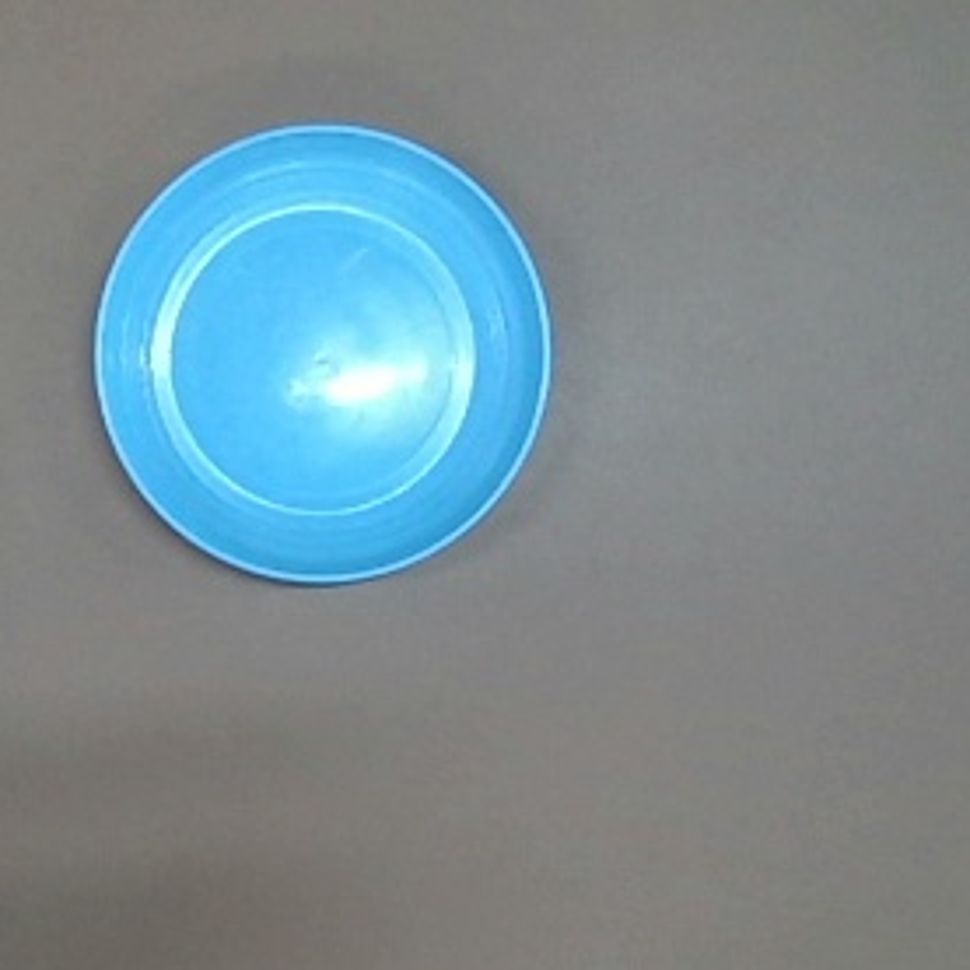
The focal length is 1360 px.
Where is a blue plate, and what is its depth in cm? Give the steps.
Pixel: (327, 309)
Edge pixels: (322, 127), (322, 583)
Apparent span = 583 - 127 = 456 px
Actual span ~ 19.7 cm
Depth = focal length * actual span / apparent span = 1360 * 19.7 / 456 = 58.8 cm
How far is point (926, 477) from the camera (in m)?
0.606
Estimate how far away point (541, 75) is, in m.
0.603
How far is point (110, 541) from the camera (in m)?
0.620
